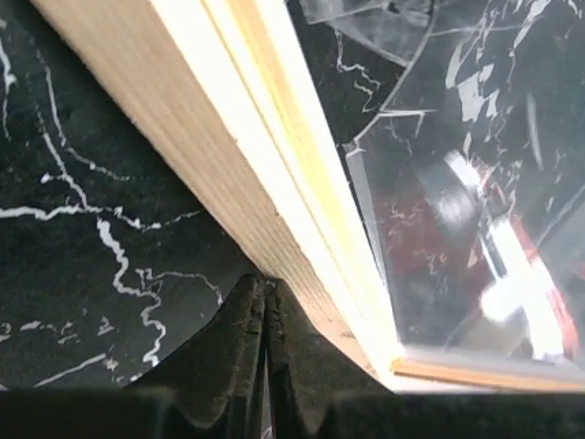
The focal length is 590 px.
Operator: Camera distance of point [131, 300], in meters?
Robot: 0.132 m
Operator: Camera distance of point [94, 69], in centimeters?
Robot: 8.9 cm
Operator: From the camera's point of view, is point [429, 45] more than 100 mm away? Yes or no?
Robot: Yes
